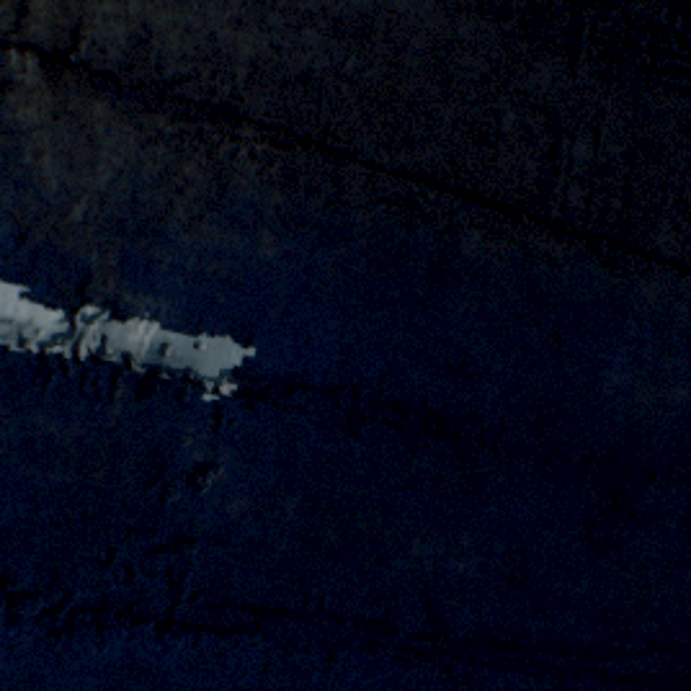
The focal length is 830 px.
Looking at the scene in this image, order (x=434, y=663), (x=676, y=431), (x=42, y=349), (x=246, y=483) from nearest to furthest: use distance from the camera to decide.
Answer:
1. (x=42, y=349)
2. (x=246, y=483)
3. (x=434, y=663)
4. (x=676, y=431)

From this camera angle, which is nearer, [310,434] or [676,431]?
[310,434]

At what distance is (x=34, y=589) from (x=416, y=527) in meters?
0.52

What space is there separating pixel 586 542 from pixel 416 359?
0.40 metres

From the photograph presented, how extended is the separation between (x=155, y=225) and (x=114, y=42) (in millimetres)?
227

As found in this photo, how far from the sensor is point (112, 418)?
40.6 inches

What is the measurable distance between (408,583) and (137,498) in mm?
405

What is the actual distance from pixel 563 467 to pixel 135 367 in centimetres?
66

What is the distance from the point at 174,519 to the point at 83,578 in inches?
5.3

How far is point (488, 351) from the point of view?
123 cm

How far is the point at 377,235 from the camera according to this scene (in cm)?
119

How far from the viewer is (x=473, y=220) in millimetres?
1245

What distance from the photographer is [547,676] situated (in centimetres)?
122

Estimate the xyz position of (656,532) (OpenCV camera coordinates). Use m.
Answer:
(0.49, 0.30, 1.31)

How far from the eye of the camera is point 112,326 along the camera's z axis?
1044mm

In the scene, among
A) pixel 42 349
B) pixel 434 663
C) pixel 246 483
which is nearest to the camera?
pixel 42 349

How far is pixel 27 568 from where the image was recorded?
0.97 m

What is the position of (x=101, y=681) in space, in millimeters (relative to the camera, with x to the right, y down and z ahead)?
(-312, 430, 988)

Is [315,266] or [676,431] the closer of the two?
[315,266]

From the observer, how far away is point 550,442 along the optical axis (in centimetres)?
126

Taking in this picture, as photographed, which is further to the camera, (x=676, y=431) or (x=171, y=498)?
(x=676, y=431)

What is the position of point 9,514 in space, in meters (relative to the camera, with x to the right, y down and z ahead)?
(-0.41, 0.21, 0.97)

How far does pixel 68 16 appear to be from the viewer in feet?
3.50
